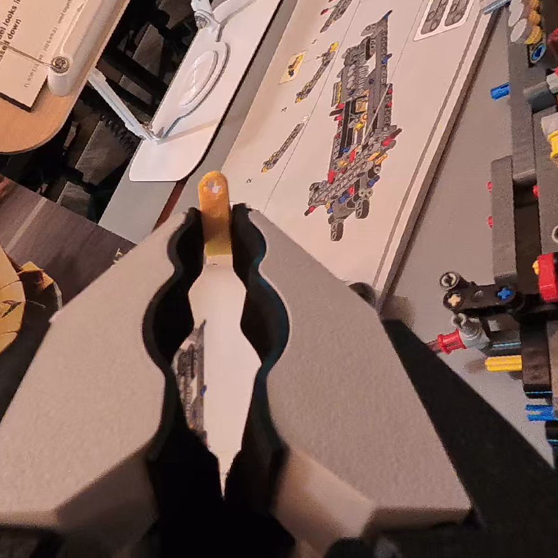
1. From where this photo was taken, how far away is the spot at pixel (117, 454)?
That's 69 millimetres.
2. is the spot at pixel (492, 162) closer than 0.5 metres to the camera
Yep.
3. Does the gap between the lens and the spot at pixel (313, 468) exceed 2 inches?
Yep.
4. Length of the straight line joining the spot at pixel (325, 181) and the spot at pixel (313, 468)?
Estimated: 236 millimetres.
